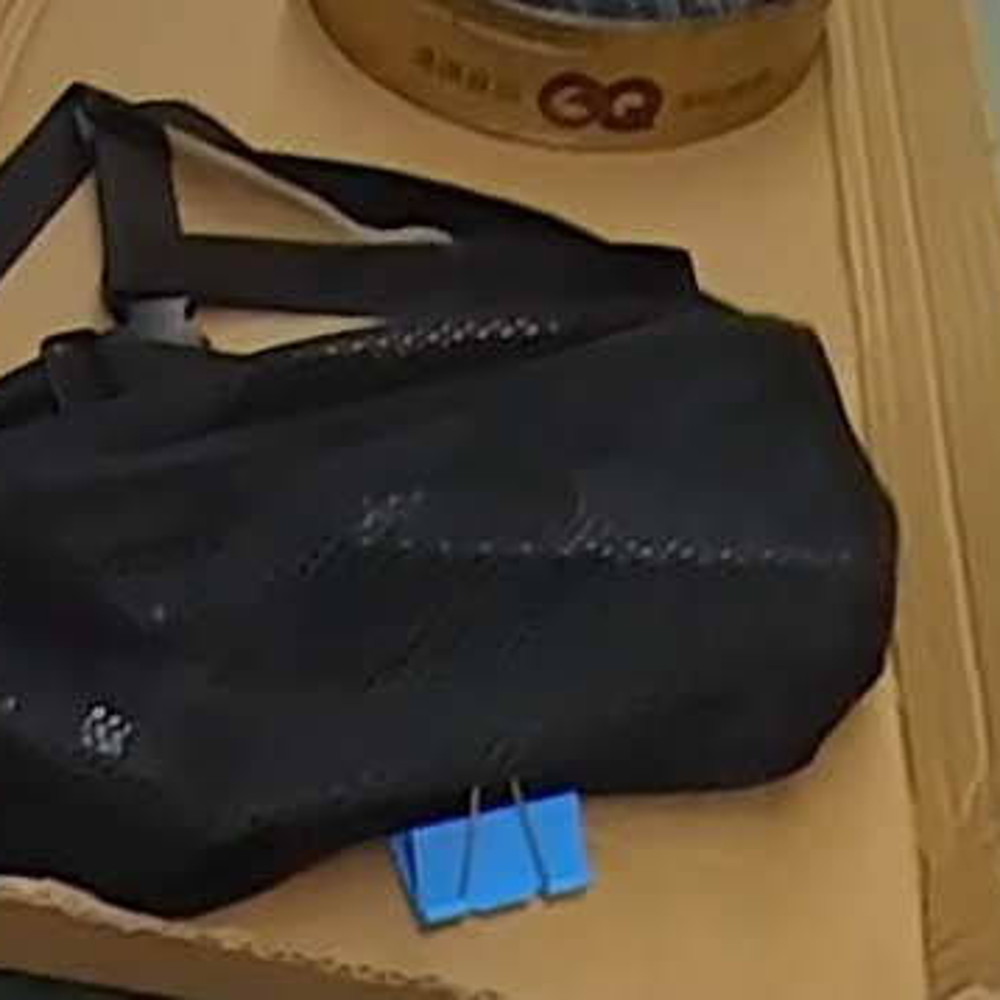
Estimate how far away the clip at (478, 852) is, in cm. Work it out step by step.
Opposite edges: (399, 880), (584, 835)
Physical size ≈ 4.3 cm
Size in the image = √((584 - 399)² + (880 - 835)²) = 190 px
Focal length ≈ 1710 px
Distance = focal length · physical size / size in the image = 1710 · 4.3 / 190 = 38.7 cm
